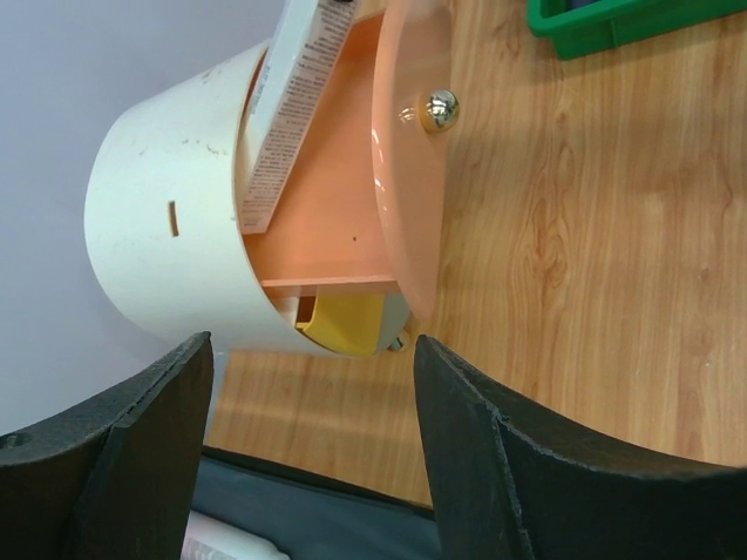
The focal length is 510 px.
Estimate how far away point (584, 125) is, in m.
0.439
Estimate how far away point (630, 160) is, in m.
0.408
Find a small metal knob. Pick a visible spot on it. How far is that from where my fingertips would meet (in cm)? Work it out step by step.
Where the fingertips would meet: at (312, 346), depth ≈ 14.9 cm
Small metal knob: at (441, 114), depth ≈ 26.8 cm
Ahead = object depth − fingertip depth = 26.8 − 14.9 = 11.9 cm
Right of the fingertips ≈ 6.7 cm
Down from the fingertips ≈ -10.9 cm
Total distance = √(ahead² + right² + down²) = √(11.9² + 6.7² + (-10.9)²) = 17.5 cm
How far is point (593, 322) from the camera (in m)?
0.384
